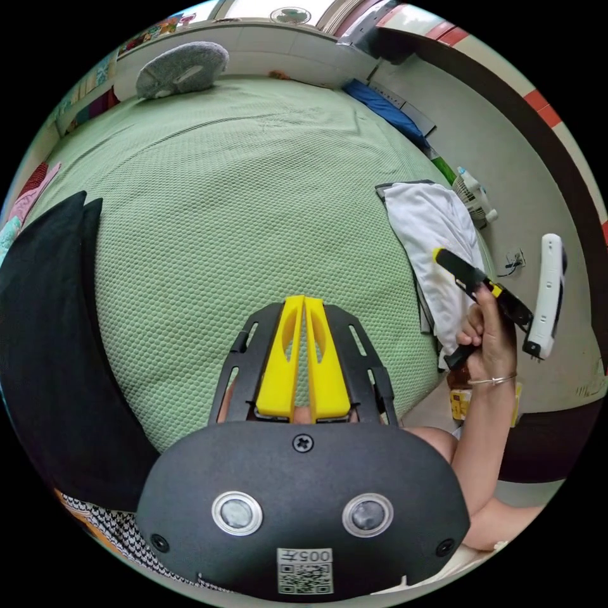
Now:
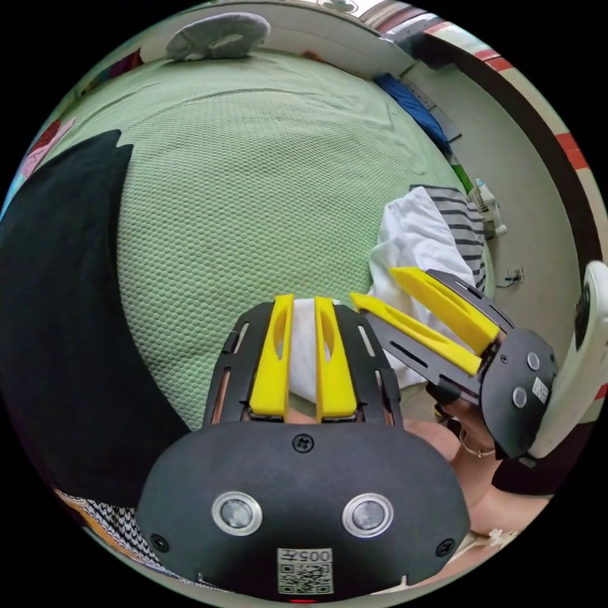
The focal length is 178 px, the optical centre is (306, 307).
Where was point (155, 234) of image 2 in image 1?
[122, 278]
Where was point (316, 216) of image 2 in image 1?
[263, 239]
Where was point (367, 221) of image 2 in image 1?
[322, 233]
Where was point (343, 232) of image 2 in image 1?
[293, 249]
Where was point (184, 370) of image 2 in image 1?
[153, 395]
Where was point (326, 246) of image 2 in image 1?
[274, 267]
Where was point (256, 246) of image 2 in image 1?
[203, 278]
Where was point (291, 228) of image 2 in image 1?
[237, 255]
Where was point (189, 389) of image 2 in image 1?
[158, 411]
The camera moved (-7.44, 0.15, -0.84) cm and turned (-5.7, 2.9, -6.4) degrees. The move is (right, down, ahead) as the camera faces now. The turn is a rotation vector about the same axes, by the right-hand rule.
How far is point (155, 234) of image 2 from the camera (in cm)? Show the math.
Same point in image 1: (122, 278)
Lens distortion: too large to triangulate
Depth ≈ 14.6 cm
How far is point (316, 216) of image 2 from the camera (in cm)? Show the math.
Same point in image 1: (263, 239)
Lens distortion: too large to triangulate
Depth ≈ 23.2 cm
